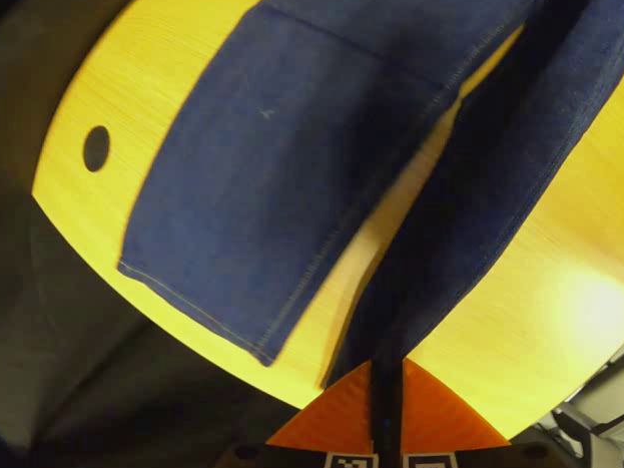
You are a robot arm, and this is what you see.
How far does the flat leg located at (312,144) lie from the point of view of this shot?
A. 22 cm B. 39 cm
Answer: A
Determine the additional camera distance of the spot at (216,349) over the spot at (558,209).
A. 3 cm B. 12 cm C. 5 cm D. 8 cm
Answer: B
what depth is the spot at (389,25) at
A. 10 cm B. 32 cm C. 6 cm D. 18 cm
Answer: D
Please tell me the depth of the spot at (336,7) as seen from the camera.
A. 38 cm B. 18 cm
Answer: B
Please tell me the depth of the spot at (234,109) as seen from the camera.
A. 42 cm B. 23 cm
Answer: B
